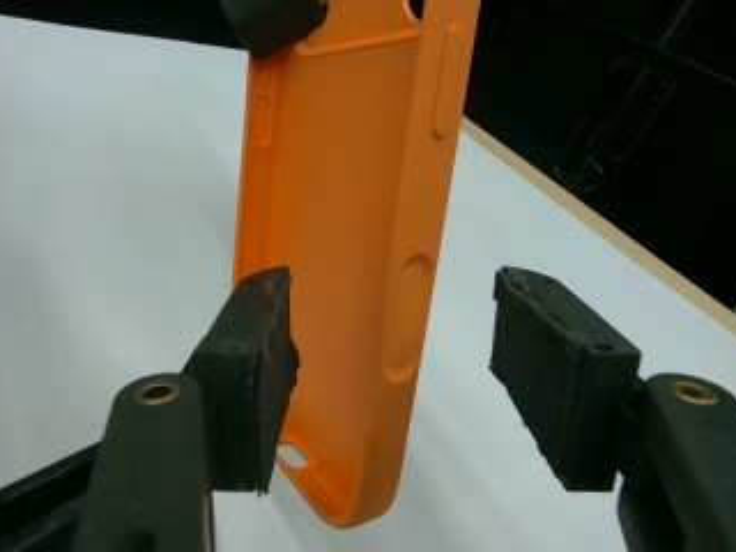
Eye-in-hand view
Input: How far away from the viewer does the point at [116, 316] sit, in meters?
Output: 0.214 m.
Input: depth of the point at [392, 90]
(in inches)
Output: 4.4 in.
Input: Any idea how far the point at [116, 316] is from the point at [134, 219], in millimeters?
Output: 74 mm.
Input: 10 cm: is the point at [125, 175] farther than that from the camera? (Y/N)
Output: Y.
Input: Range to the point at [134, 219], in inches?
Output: 10.5 in.
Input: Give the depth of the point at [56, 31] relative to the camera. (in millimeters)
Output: 427 mm.
